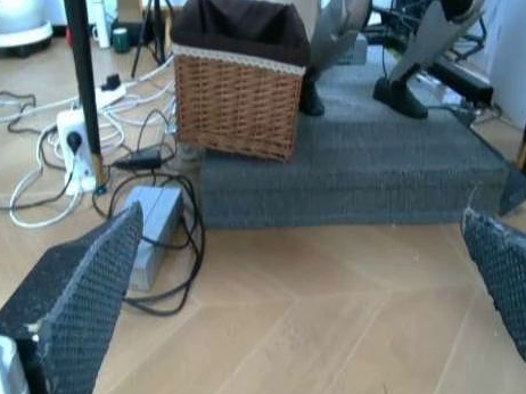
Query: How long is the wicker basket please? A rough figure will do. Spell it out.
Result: Twenty-eight centimetres
